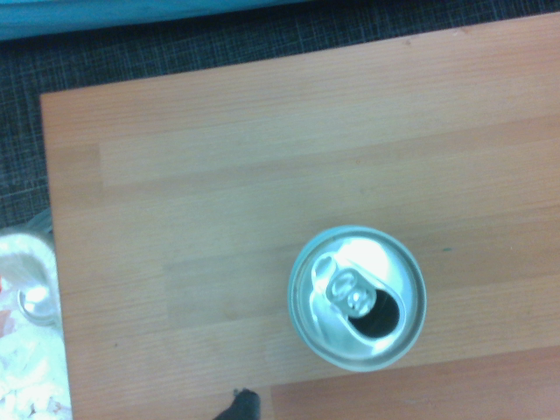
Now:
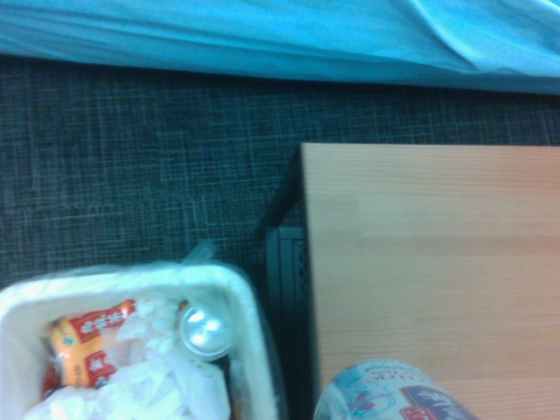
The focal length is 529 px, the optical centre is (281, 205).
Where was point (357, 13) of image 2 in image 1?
out of view
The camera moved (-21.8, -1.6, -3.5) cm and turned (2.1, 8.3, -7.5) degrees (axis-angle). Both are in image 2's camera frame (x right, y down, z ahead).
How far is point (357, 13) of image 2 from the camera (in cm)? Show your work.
Same point in image 1: out of view, so can't triangulate
Depth by eye ≈ 46.8 cm
